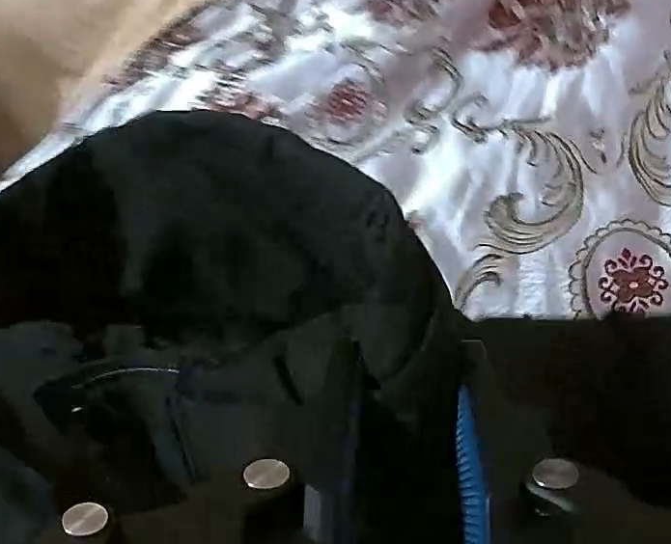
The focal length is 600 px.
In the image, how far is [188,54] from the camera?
691mm

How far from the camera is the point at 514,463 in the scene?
0.078 meters

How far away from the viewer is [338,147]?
1.450 ft

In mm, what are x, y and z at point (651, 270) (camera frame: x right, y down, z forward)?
(152, 2, 260)

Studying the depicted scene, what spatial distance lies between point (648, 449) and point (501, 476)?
0.436ft

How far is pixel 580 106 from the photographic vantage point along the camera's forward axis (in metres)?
0.348

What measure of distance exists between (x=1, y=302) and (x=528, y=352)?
19.7 cm

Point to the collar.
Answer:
[194,223]

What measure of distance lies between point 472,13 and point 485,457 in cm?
46.7

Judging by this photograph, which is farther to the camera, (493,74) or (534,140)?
(493,74)

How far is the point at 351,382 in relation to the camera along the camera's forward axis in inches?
3.75

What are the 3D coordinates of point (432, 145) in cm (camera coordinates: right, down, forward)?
(6.6, -8.6, 39.7)

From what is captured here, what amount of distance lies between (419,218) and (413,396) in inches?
10.36

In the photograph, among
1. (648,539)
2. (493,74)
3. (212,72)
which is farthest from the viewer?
(212,72)

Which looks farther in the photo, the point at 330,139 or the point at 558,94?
the point at 330,139

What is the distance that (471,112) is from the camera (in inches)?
15.73

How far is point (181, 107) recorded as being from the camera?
584mm

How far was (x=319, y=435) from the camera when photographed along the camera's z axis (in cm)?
8.3
